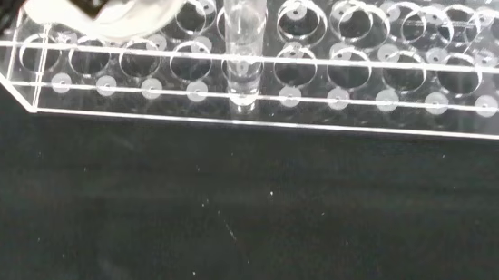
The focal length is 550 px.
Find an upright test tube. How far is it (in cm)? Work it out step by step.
Position in the image: (242, 38)
Edge pixels: (226, 48), (262, 48)
Apparent size = 262 - 226 = 36 px
True size ≈ 1.5 cm
Distance from the camera = focal length · true size / apparent size = 550 · 1.5 / 36 = 22.9 cm
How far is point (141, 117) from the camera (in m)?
0.290
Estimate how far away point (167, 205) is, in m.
0.278
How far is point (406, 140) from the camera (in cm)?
27.9
